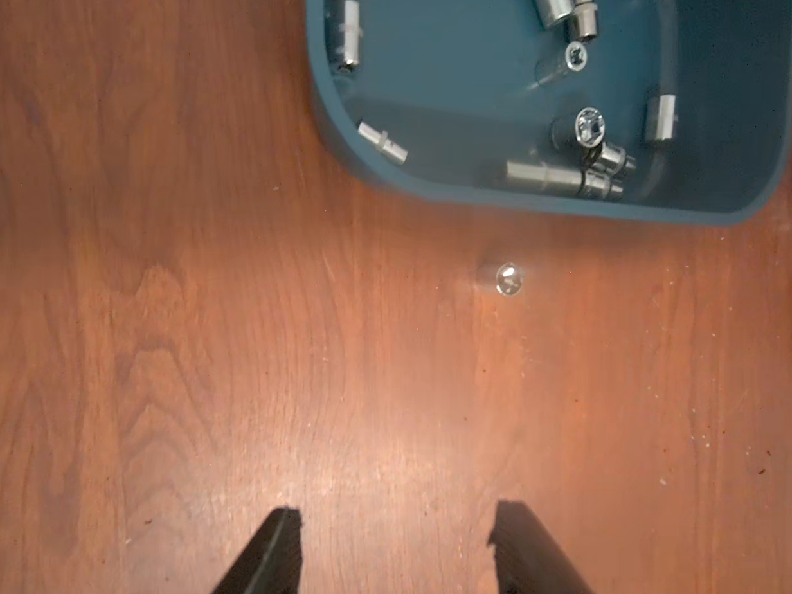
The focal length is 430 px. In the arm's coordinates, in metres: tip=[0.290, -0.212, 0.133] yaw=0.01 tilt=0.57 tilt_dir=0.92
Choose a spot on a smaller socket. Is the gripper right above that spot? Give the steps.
Smaller socket: pixel (559, 63)
Spot straight below the gripper: (311, 372)
Offset right in the image ≈ 0.127 m
Offset up in the image ≈ 0.148 m
Image right, in the arm's axes = (cos(yaw), sin(yaw)) = (cos(0.01), sin(0.01)) = (1.000, 0.010)
Image up, in the arm's axes = (-sin(yaw), cos(yaw)) = (-0.010, 1.000)
Move = offset right × image right + offset up × image up = 0.127 × (1.000, 0.010) + 0.148 × (-0.010, 1.000) = (0.126, 0.149) m
New position = tip + move = (0.290, -0.212) + (0.126, 0.149) = (0.416, -0.063) m
Distance to move = √(0.126² + 0.149²) = 0.195 m
Lined up (within 0.02 m)? 0.195 ≥ 0.02, so no
